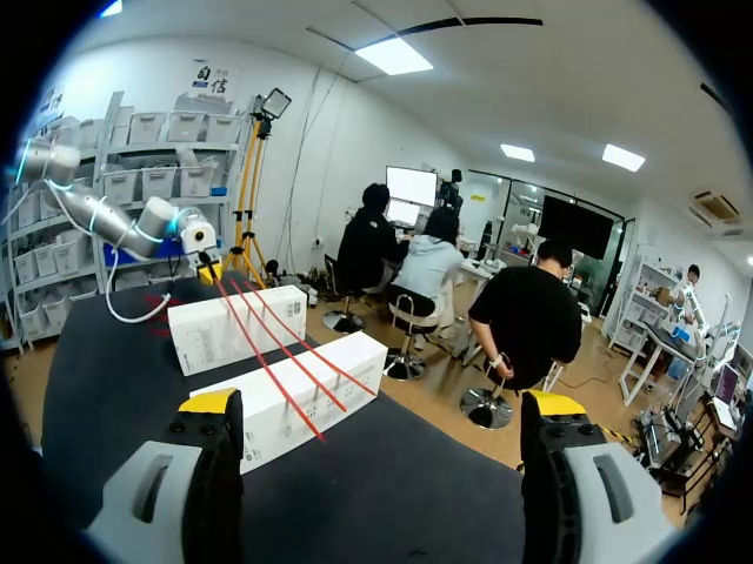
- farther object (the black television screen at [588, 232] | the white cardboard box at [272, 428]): The black television screen.
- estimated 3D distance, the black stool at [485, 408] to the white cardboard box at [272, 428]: 154.1 cm.
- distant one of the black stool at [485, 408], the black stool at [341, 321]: The black stool at [341, 321].
